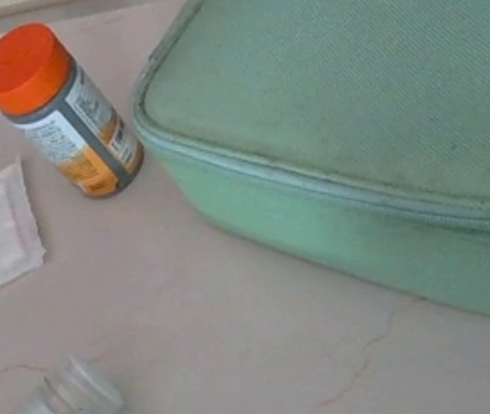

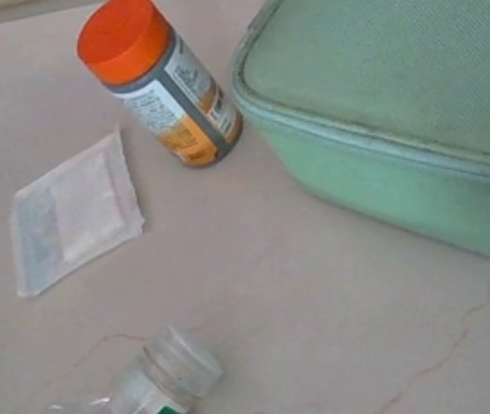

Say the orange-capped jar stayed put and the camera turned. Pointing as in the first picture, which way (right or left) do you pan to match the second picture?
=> Left
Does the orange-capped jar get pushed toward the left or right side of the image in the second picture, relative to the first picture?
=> Right
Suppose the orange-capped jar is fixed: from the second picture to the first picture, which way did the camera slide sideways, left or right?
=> Right
